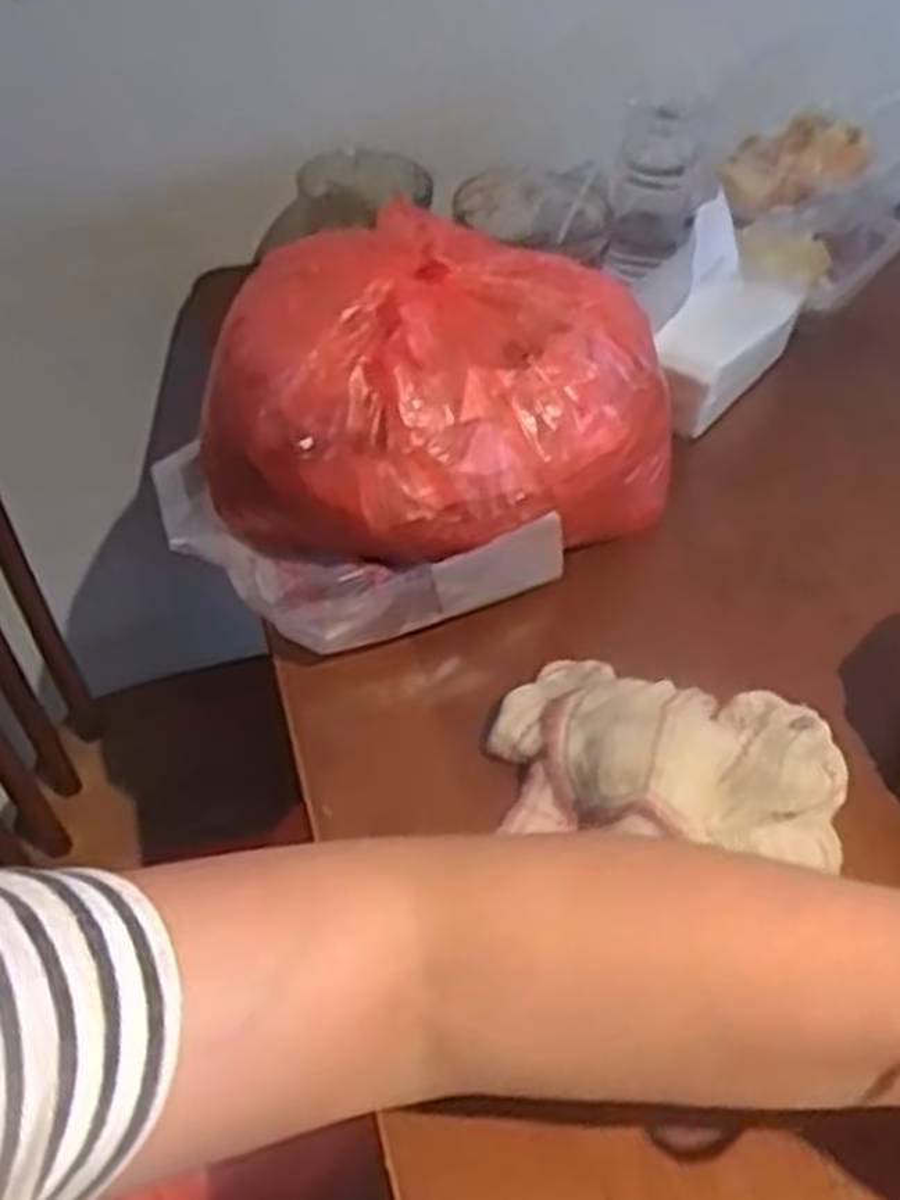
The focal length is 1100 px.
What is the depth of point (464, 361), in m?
0.495
